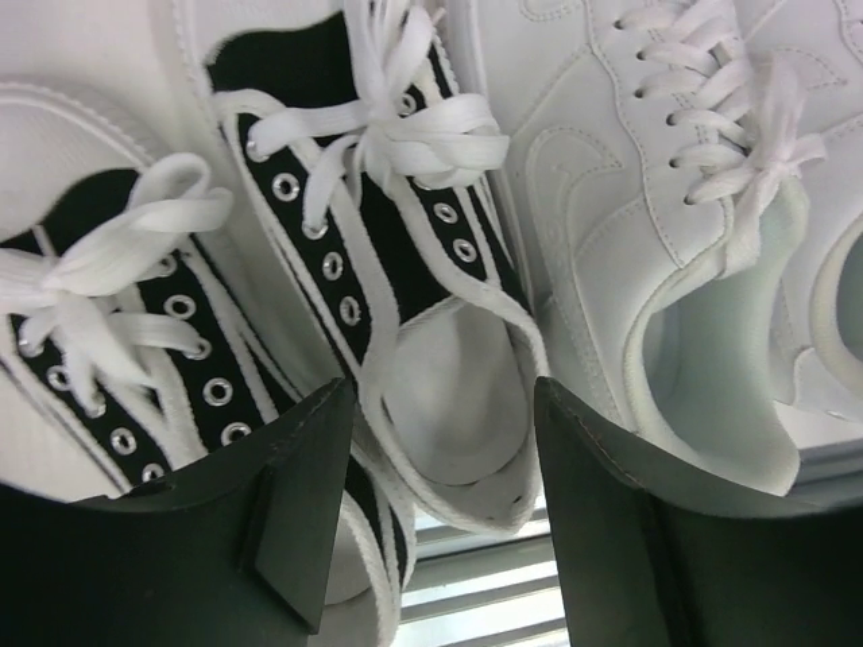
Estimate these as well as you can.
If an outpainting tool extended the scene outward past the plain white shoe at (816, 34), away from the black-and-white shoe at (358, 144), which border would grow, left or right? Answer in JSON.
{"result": "right"}
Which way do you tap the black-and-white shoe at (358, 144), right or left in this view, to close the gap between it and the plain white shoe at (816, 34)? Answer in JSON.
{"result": "right"}
